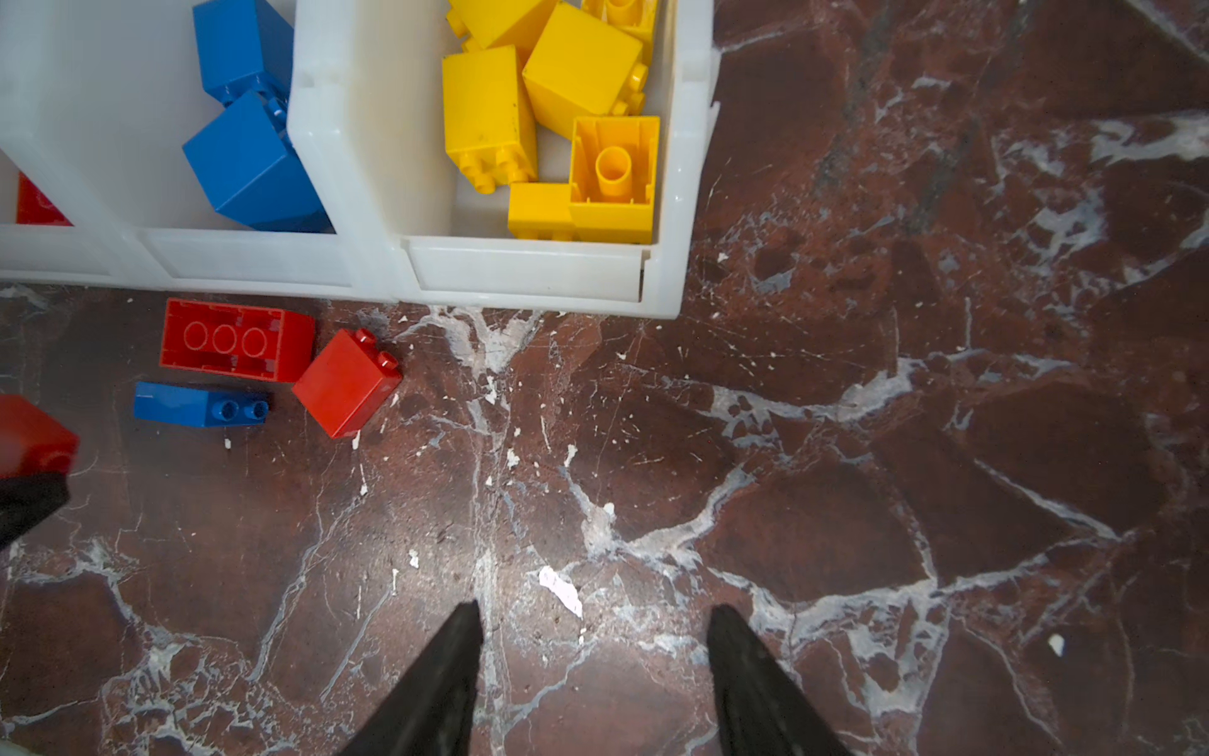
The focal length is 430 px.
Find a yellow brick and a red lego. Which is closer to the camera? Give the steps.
Yellow brick: pixel (488, 114), depth ≈ 17.4 cm
Red lego: pixel (350, 379), depth ≈ 19.9 cm
Depths: 17.4 < 19.9
Closer: yellow brick
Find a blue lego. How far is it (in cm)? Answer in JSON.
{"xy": [178, 405], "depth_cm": 19.3}
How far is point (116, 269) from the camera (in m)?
0.192
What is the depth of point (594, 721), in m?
0.194
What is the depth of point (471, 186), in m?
0.208
